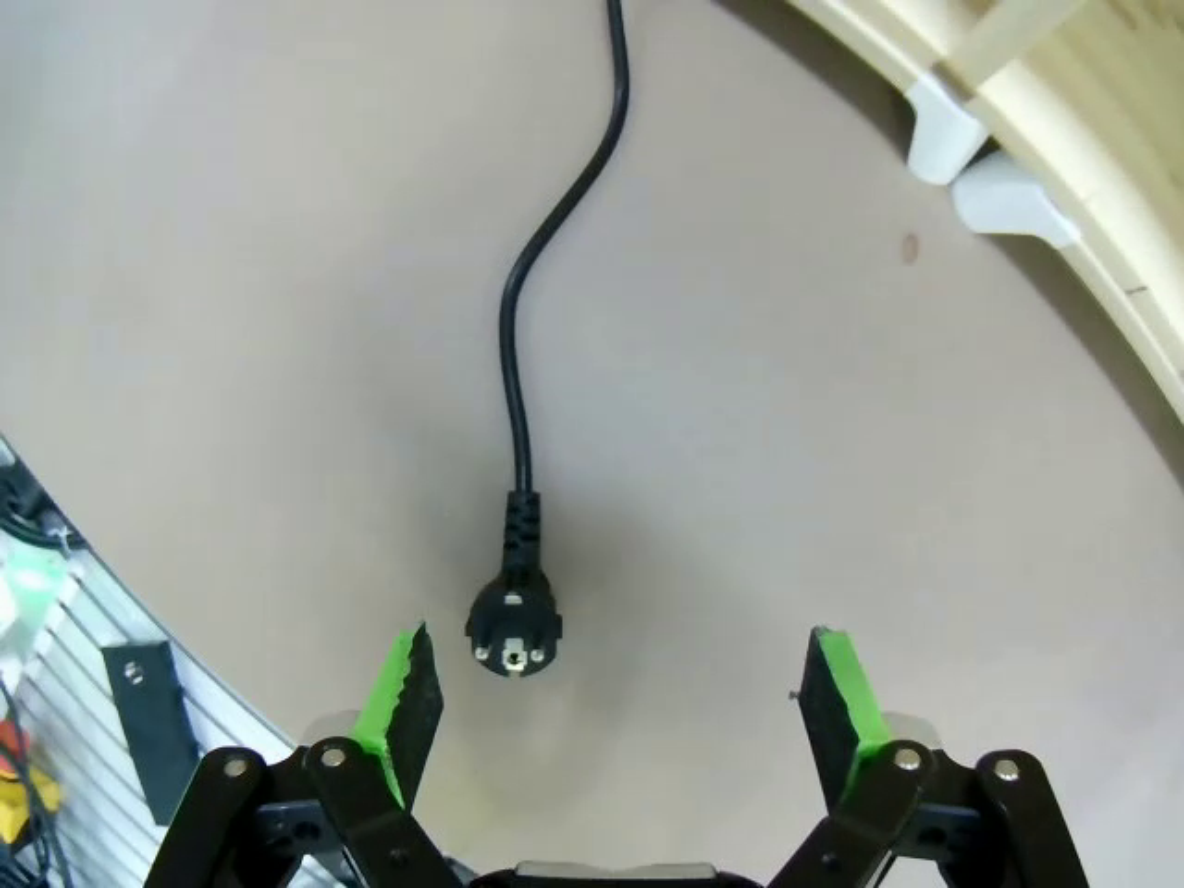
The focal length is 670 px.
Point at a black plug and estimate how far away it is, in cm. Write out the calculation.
Pixel: (515, 624)
Edge pixels: (514, 493), (514, 676)
Apparent span = 676 - 493 = 183 px
Real span ≈ 7.0 cm
Depth = focal length × real span / apparent span = 670 × 7.0 / 183 = 25.6 cm
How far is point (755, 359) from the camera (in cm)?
27.6
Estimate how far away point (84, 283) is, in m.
0.25
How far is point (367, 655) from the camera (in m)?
0.27
